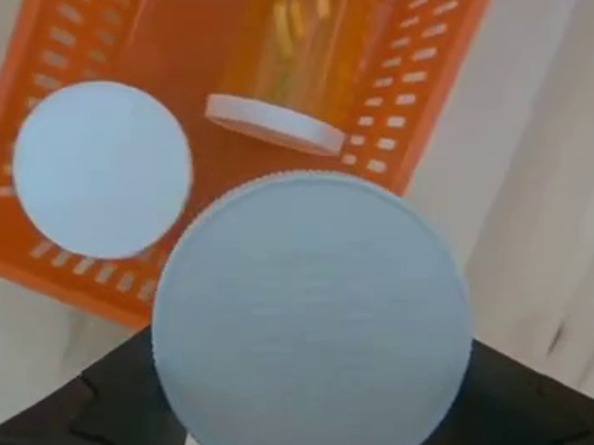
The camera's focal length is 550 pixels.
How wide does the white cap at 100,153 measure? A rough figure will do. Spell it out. Four centimetres
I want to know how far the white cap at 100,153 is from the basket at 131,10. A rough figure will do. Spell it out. Eight centimetres
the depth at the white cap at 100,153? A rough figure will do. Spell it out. Fourteen centimetres
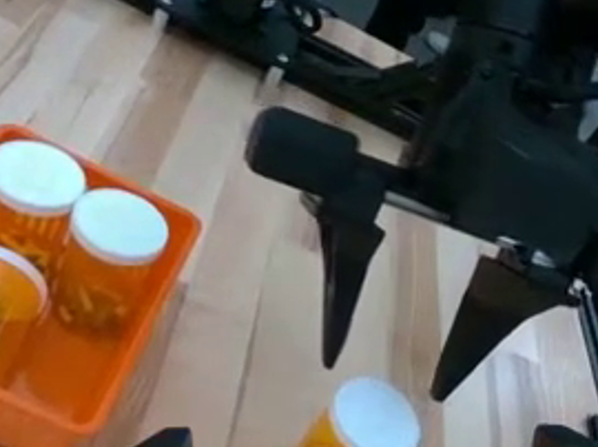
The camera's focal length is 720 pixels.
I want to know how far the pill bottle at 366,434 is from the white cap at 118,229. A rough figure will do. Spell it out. Fifteen centimetres
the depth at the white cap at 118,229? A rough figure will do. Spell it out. Thirty-four centimetres
